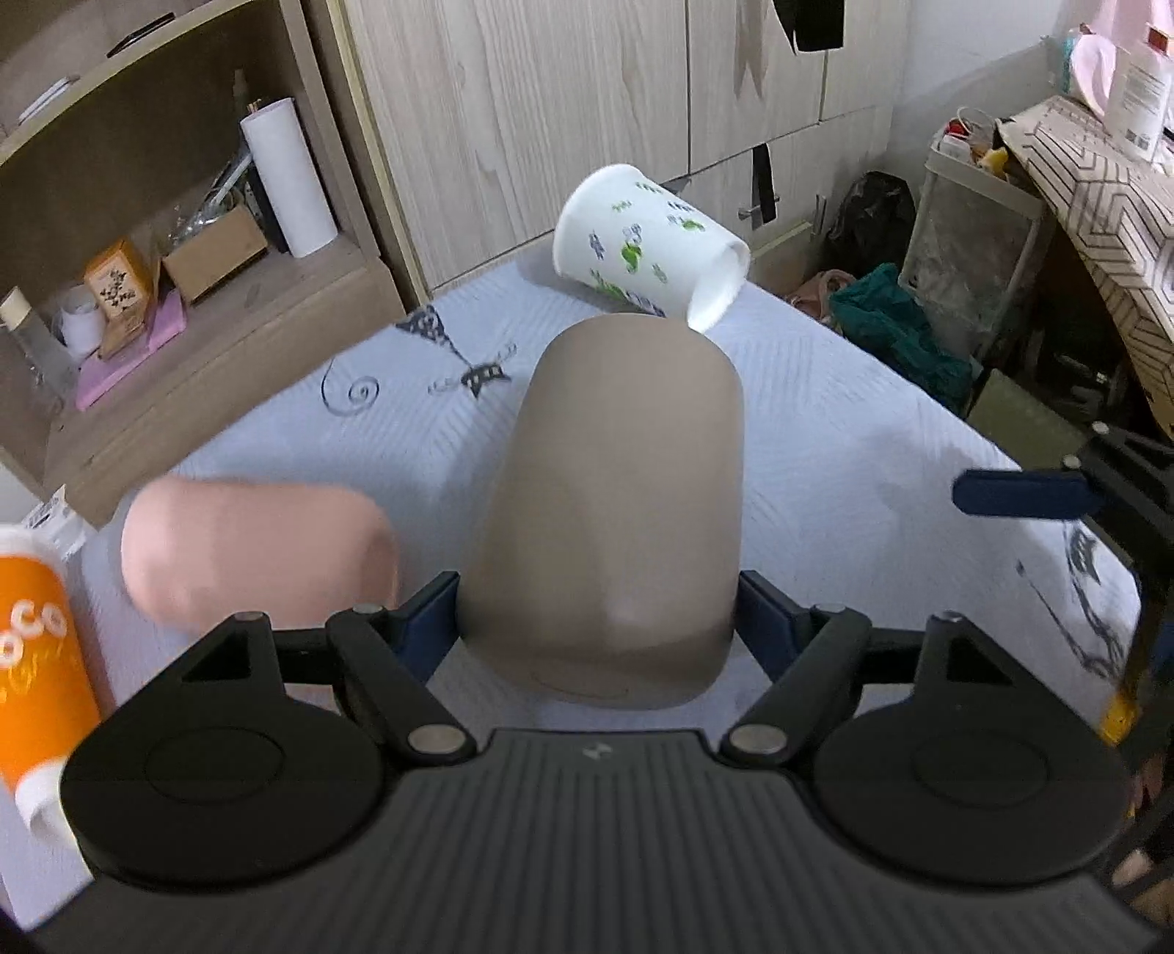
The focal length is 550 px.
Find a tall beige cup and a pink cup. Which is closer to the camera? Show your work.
Tall beige cup: at (624, 506), depth ≈ 12.1 cm
Pink cup: at (257, 550), depth ≈ 14.8 cm
Comparison: 12.1 < 14.8
Answer: tall beige cup
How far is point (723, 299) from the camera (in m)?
0.27
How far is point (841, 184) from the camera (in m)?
0.97
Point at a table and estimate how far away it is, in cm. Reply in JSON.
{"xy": [844, 455], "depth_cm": 22.2}
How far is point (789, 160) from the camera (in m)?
0.80
